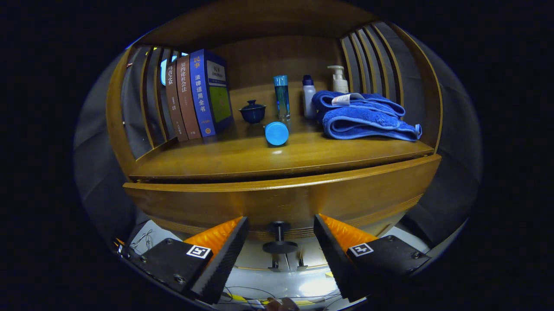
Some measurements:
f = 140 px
In this image, the depth of the point at x=275, y=144 is roughly 7.4 inches.
The point at x=206, y=195 is at a depth of 4.4 inches.
The front-to-back separation from the point at x=319, y=172 back to the point at x=214, y=132 is 6.8 inches.
From the lens, the point at x=201, y=202 is about 4.6 inches away.
Judging by eye, the point at x=229, y=198 is 4.5 inches from the camera.
The direct distance between the point at x=214, y=132 and the point at x=201, y=202 works out to 9.3 inches.
